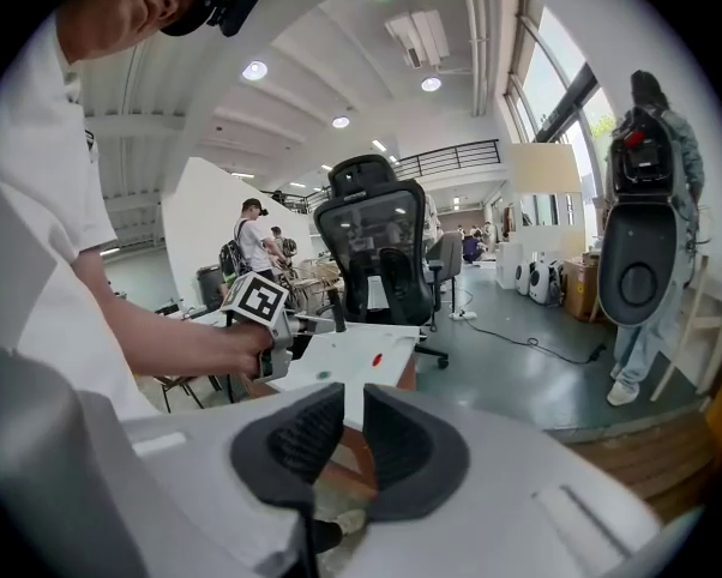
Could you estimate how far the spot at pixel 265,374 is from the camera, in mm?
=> 243mm
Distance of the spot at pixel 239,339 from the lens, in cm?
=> 22.3cm
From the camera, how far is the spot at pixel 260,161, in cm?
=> 513.3cm
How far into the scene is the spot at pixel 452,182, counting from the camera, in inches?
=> 193.6in
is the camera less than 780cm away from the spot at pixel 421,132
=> Yep
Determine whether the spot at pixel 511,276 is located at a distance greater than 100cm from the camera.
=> Yep
